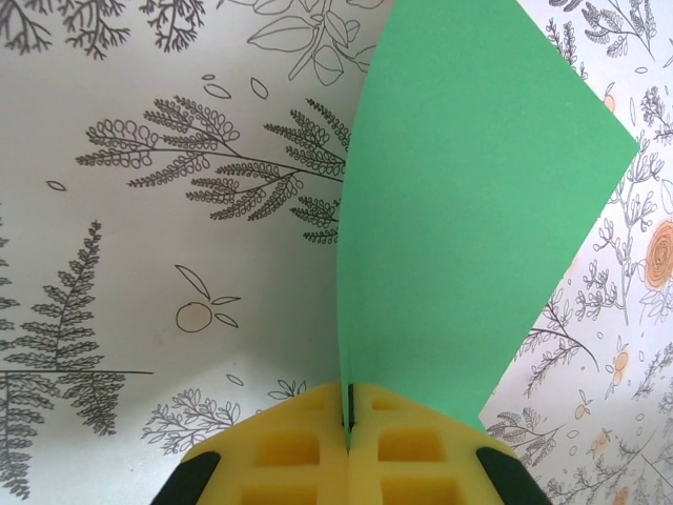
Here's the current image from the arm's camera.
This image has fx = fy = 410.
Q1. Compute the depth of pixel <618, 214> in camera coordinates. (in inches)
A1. 7.9 in

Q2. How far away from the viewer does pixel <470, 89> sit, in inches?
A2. 4.0 in

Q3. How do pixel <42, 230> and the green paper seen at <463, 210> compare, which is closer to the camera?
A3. pixel <42, 230>

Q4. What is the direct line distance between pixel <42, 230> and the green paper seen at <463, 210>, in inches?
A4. 3.8 in

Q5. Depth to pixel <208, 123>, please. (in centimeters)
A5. 9.5 cm

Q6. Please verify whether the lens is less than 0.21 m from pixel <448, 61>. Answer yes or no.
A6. yes

